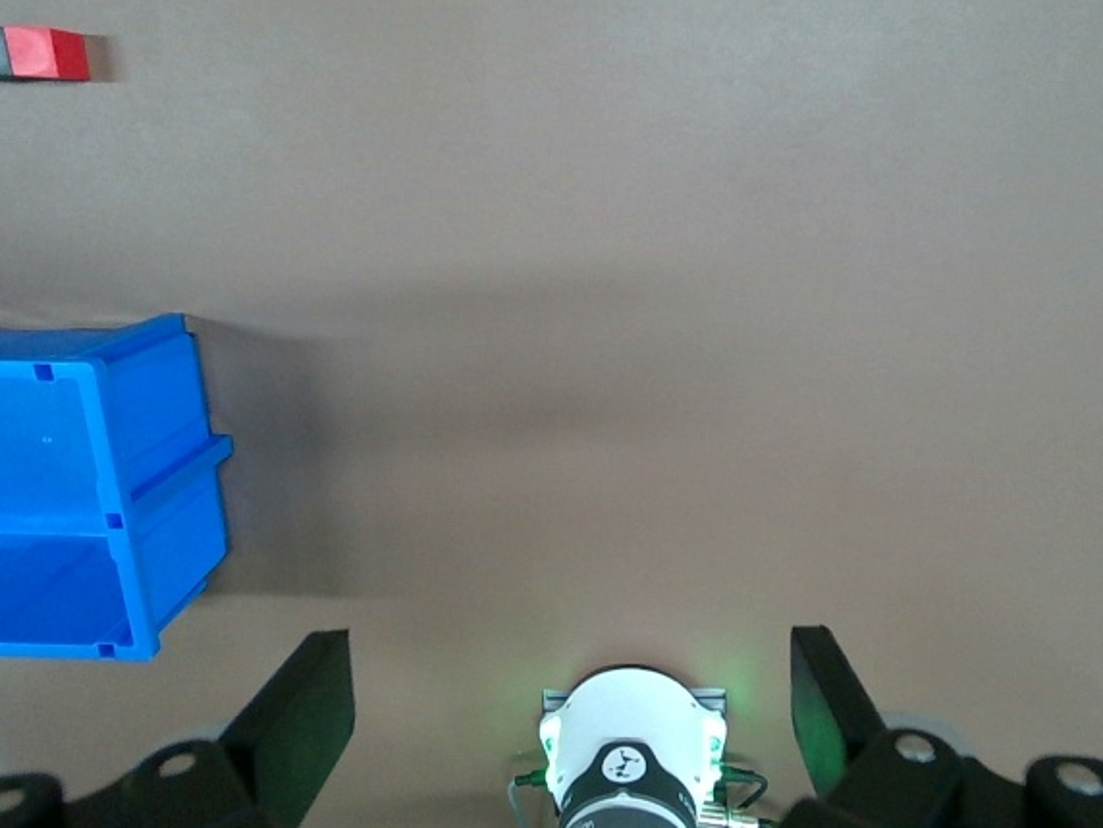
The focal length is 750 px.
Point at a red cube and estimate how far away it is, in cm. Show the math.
Location: (47, 53)
Endpoints: (46, 27), (46, 80)
Size in pixels = 80 - 27 = 53 px
Actual size ≈ 3.8 cm
Distance = focal length × actual size / size in pixels = 750 × 3.8 / 53 = 53.8 cm
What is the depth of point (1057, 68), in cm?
56.5
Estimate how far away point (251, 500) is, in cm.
71.4
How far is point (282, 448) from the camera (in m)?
0.696
